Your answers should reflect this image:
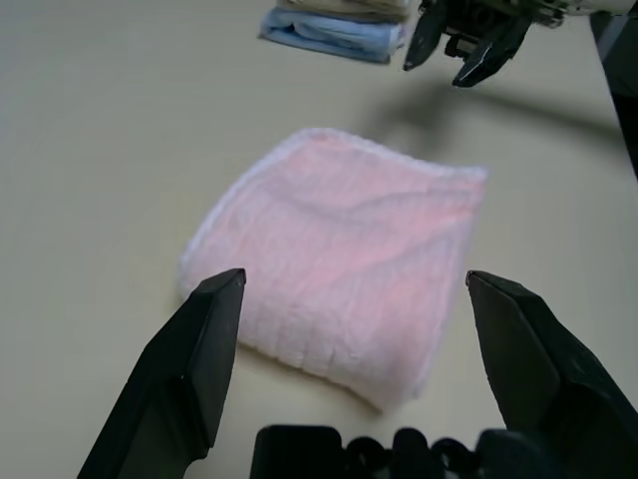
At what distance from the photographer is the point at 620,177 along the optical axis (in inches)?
13.46

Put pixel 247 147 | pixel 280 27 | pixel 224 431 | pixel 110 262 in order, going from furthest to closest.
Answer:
pixel 280 27
pixel 247 147
pixel 110 262
pixel 224 431

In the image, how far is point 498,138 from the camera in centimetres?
37.2

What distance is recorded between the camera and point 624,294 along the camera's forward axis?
257 millimetres

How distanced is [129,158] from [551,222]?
341 millimetres

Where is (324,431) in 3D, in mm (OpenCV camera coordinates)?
(1, 30, 63)

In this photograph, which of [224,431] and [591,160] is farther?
[591,160]

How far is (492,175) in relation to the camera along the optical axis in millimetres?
333

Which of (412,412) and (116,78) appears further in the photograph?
(116,78)

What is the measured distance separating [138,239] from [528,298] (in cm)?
24.5

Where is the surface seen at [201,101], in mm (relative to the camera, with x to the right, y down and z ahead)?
(-117, -143, 391)

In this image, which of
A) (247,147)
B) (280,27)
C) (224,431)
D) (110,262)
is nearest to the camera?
(224,431)

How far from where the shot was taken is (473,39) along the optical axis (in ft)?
0.99

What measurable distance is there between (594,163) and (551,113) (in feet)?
0.28

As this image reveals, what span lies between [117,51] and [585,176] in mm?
510

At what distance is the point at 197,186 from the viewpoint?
30.6cm

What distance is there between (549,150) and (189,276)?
340 millimetres

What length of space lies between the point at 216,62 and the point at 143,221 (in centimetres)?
25.8

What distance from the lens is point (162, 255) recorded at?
0.849 ft

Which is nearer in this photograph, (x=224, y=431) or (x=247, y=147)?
(x=224, y=431)

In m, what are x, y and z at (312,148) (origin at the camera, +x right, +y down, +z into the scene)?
(-0.005, -0.070, 0.284)

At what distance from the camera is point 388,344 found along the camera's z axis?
0.19 metres

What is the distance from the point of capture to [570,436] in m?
0.07
